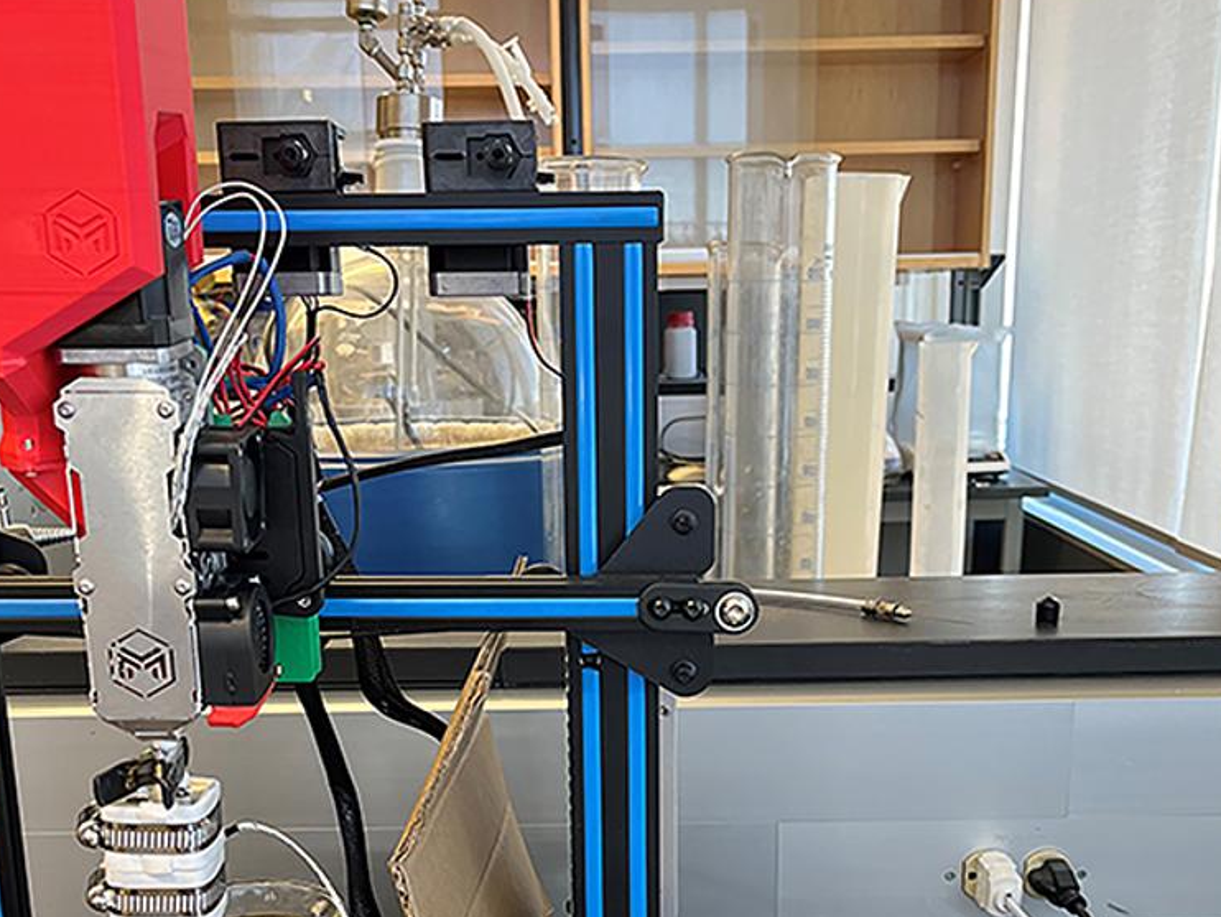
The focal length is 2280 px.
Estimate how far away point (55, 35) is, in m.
0.739
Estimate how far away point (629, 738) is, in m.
0.938
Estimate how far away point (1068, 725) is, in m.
1.174
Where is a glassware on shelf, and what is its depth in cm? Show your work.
Pixel: (772, 363)
Opposite edges: (764, 578), (782, 157)
Size in the image = √((782 − 764)² + (578 − 157)²) = 421 px
Real size ≈ 28.1 cm
Distance from the camera = focal length × real size ÷ size in the image = 2280 × 28.1 ÷ 421 = 152.2 cm
